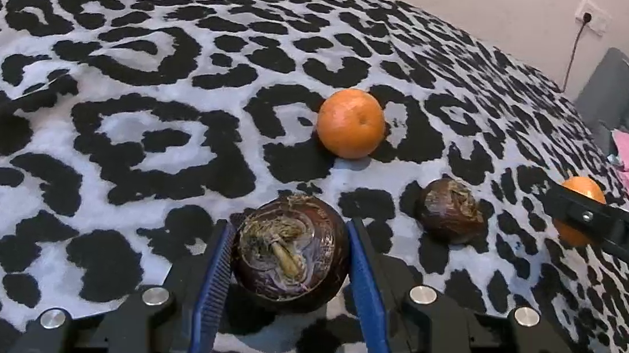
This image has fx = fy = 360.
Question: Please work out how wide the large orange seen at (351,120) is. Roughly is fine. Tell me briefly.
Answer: Just about 39 mm.

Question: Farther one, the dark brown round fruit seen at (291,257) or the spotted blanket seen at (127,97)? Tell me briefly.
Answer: The more distant is the spotted blanket.

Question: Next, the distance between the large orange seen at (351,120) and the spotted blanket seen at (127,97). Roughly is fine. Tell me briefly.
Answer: It's about 125 mm.

